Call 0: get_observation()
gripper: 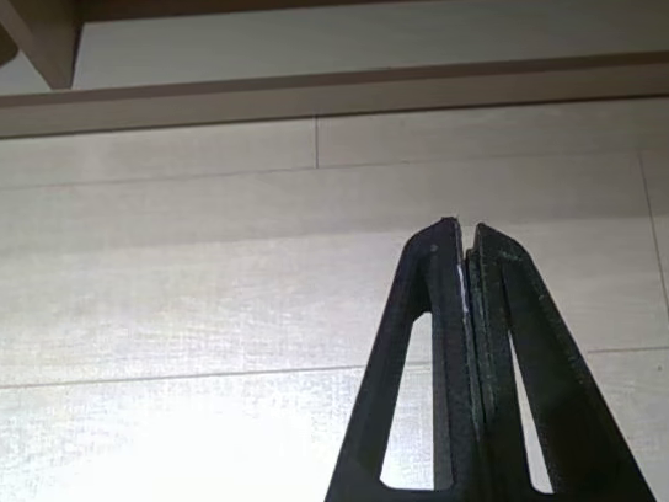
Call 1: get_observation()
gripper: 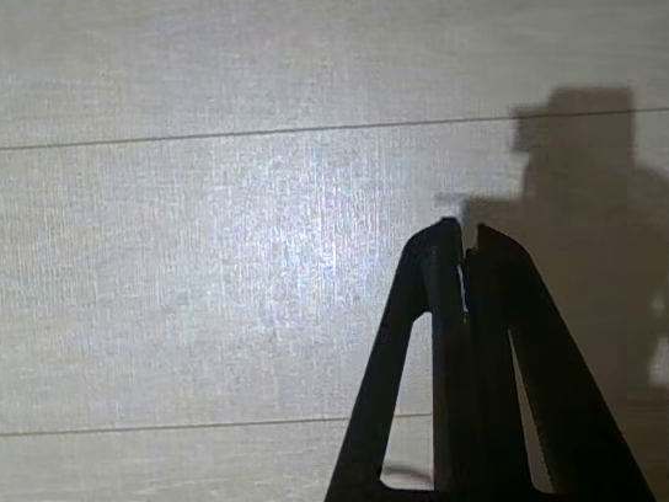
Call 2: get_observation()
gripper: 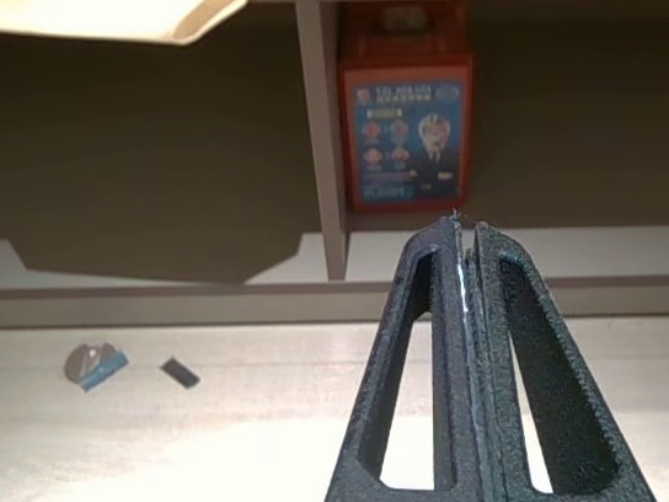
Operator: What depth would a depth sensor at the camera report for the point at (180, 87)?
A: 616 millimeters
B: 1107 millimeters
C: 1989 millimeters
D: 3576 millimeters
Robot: B: 1107 millimeters
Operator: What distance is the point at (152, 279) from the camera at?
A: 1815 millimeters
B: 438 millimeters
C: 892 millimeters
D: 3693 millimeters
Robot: C: 892 millimeters
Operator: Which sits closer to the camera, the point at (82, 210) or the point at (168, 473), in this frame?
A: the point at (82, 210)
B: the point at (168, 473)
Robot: B: the point at (168, 473)
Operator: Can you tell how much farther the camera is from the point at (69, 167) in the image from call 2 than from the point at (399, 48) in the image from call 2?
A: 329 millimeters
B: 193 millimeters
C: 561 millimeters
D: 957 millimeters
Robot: B: 193 millimeters
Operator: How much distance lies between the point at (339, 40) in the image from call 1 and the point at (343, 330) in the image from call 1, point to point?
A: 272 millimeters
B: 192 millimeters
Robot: B: 192 millimeters
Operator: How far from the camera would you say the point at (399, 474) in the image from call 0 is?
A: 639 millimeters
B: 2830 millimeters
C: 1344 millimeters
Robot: A: 639 millimeters
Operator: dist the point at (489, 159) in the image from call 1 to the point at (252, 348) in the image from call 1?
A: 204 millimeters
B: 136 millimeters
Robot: A: 204 millimeters
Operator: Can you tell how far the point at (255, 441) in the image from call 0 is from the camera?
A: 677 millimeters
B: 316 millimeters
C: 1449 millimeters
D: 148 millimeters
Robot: A: 677 millimeters
